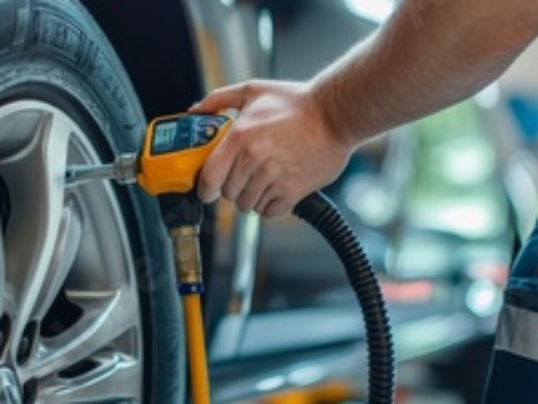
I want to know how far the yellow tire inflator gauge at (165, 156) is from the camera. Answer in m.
around 1.354 m
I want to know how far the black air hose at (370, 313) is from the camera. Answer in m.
around 1.413 m
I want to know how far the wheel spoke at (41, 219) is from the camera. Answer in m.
around 1.349 m
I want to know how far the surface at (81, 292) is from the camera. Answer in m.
around 1.440 m
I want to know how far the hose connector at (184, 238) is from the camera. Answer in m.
around 1.400 m
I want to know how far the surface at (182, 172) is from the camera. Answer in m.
around 1.357 m
